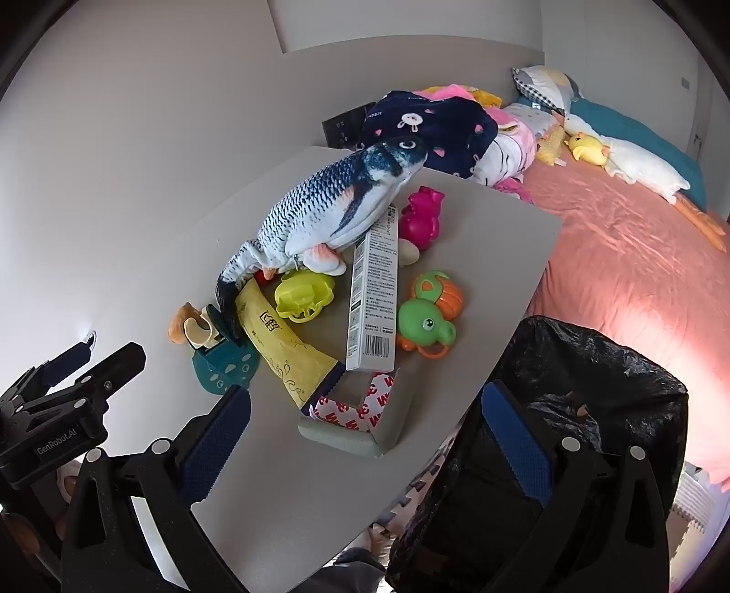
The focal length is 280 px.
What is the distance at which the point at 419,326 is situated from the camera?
19.7cm

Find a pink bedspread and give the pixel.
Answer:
(616, 256)

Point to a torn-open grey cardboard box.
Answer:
[351,424]

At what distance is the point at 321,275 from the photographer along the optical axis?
0.237m

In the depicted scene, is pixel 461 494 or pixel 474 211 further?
pixel 461 494

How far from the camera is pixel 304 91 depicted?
423 millimetres

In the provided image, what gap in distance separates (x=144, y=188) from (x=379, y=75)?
0.581 meters

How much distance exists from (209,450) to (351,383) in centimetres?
14.6

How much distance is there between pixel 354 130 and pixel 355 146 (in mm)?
41

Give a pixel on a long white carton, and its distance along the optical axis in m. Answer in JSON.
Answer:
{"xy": [372, 292], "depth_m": 0.201}

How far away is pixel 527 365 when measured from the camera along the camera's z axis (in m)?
0.334

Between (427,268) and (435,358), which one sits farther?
(427,268)

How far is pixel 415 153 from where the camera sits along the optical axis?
191mm

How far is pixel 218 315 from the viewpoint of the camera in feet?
0.760

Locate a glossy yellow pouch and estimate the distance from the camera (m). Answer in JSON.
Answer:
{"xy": [283, 347], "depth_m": 0.205}

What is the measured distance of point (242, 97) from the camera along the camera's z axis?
1.140ft

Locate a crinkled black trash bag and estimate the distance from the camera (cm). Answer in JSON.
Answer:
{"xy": [593, 388], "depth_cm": 30.3}

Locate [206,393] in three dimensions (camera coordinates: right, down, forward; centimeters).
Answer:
(-14.7, 8.0, 22.0)

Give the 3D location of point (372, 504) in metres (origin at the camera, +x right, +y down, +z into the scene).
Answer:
(0.004, 0.132, 0.154)

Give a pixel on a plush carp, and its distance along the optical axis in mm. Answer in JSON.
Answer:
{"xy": [338, 205], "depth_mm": 199}

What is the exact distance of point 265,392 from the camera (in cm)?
21.5

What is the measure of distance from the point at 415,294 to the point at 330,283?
2.85 inches
